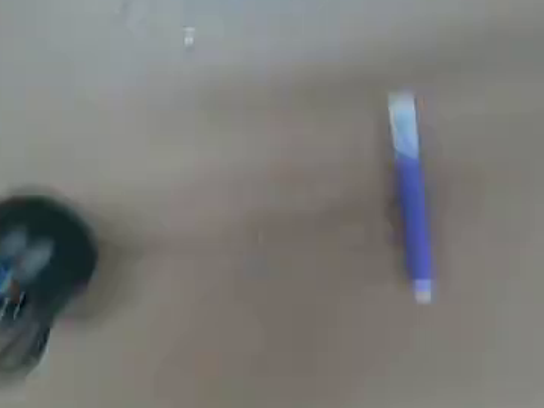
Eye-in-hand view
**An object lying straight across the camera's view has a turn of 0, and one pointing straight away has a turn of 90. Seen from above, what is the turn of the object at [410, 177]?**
79 deg.

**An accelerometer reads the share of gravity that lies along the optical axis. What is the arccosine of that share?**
19 deg.

